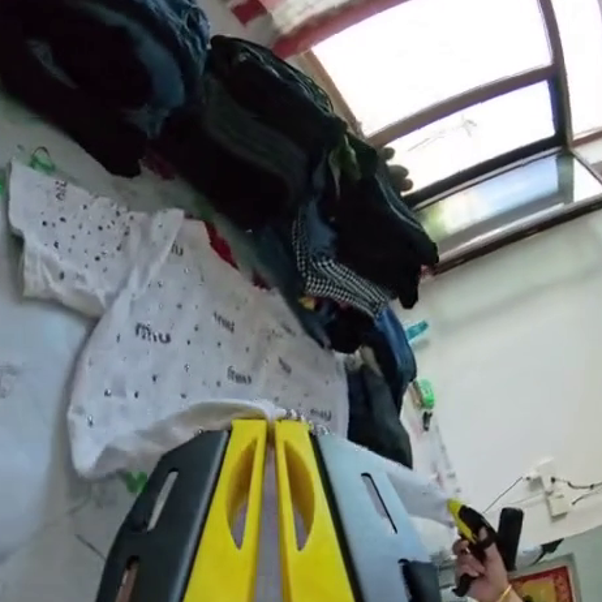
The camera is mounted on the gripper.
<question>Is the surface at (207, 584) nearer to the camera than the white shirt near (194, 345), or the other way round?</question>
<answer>The surface at (207, 584), by the look of it.</answer>
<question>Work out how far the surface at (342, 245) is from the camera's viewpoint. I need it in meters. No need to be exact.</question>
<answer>The depth is 0.76m.</answer>
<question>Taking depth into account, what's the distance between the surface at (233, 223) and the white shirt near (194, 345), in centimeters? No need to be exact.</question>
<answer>Around 43cm.</answer>
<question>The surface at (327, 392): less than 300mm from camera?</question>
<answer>nope</answer>
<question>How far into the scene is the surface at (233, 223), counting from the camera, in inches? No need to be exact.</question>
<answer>It's about 33in away.</answer>
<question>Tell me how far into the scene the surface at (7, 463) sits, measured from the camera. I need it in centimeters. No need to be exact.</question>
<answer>Depth: 19cm.</answer>
